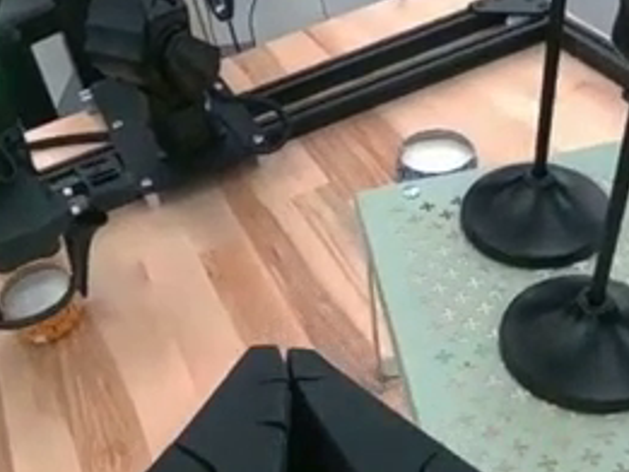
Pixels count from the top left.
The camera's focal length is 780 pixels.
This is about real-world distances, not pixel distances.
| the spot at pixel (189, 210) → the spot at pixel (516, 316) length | 395 millimetres |
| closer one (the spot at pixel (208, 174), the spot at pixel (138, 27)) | The spot at pixel (138, 27) |
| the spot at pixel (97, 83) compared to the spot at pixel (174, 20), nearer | The spot at pixel (174, 20) |
